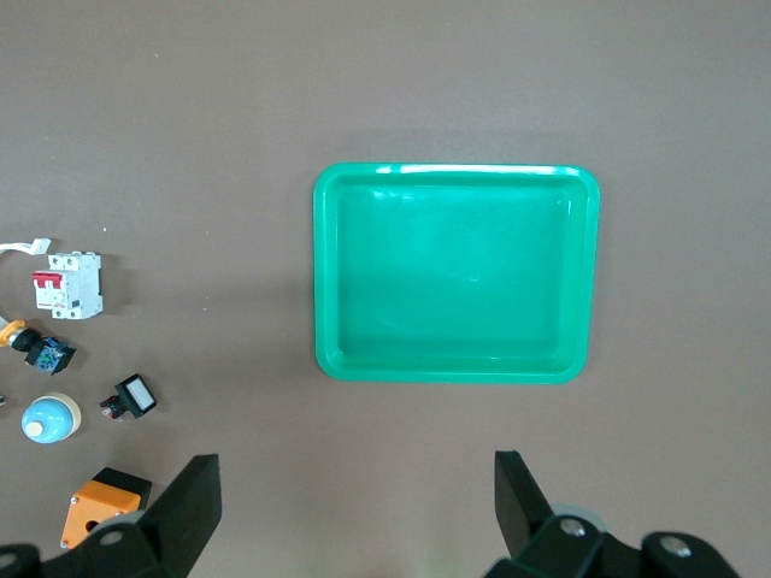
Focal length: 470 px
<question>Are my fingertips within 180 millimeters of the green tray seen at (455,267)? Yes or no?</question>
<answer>no</answer>
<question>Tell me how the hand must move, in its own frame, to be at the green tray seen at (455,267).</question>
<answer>right: 98 millimeters, then up: 40 millimeters, then forward: 422 millimeters</answer>
